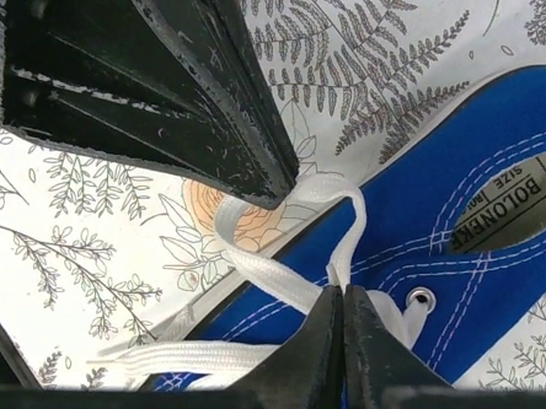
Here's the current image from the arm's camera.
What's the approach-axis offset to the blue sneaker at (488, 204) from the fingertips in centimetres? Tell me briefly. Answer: Roughly 5.5 cm.
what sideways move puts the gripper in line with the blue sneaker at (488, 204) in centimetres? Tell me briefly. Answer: For the blue sneaker at (488, 204): 5.4 cm to the right.
